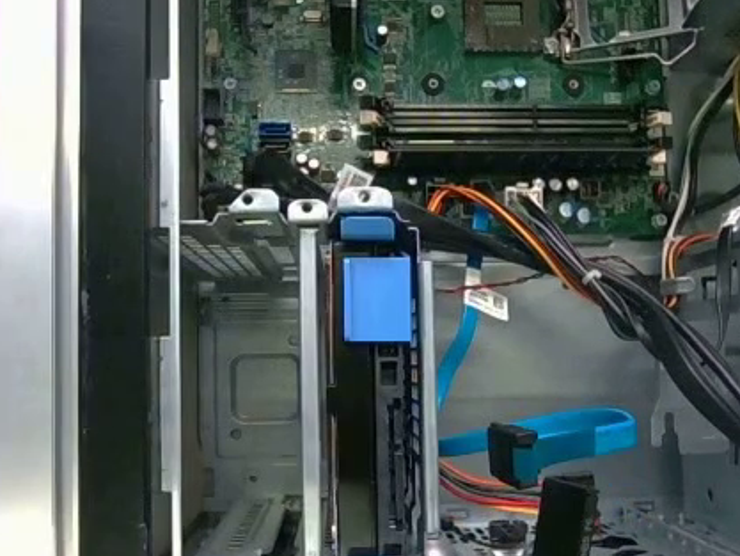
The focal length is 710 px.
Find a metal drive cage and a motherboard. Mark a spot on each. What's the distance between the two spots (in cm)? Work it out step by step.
Metal drive cage: at (240, 418), depth ≈ 36.5 cm
Motherboard: at (524, 47), depth ≈ 36.9 cm
Gap across the image ≈ 24.5 cm
Depth gap = 36.9 − 36.5 = 0.4 cm
Straight-line distance = √(gap across the image² + depth gap²) = √(24.5² + 0.4²) = 24.5 cm
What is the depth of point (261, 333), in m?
0.37
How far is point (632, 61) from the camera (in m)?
0.37
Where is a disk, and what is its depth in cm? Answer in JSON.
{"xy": [380, 439], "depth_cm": 22.1}
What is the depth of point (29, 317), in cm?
36.6
